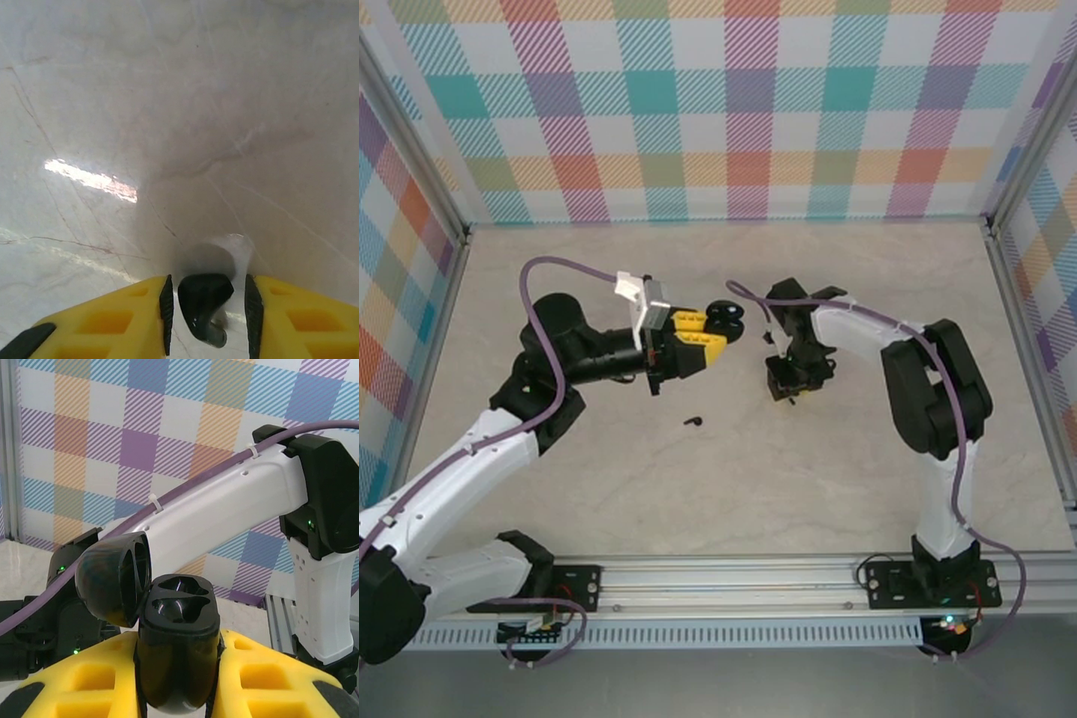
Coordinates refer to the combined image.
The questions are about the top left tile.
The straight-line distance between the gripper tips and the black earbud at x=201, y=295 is 0.005 m.
